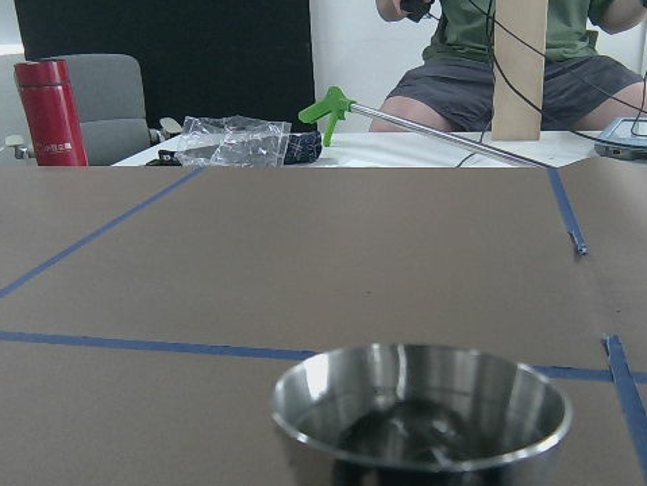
[request] What is the depth value of the point at (x=458, y=365)? Measure in inches.
[reply] ~9.8 in
[request] What distance separates the point at (x=265, y=438) from the point at (x=565, y=80)? Measure in inches.
[reply] ~55.4 in
[request] How far does the point at (x=207, y=409) lie from the point of view of this shot? Measure in inches.
[reply] ~12.2 in
[request] The point at (x=565, y=80) and the point at (x=459, y=185): which of them is farther from the lens?
[reply] the point at (x=565, y=80)
[request] Is the point at (x=619, y=16) more in the foreground than the point at (x=639, y=269)? True or false?
[reply] false
[request] Tell me the distance from the viewpoint to the point at (x=265, y=438). Measure in inches.
[reply] ~11.2 in
[request] Let me check the distance from the point at (x=639, y=269) to the point at (x=619, y=16). Measure in inches.
[reply] ~53.4 in
[request] The point at (x=459, y=185) and the point at (x=207, y=409): distance? Measure in inches.
[reply] ~15.8 in
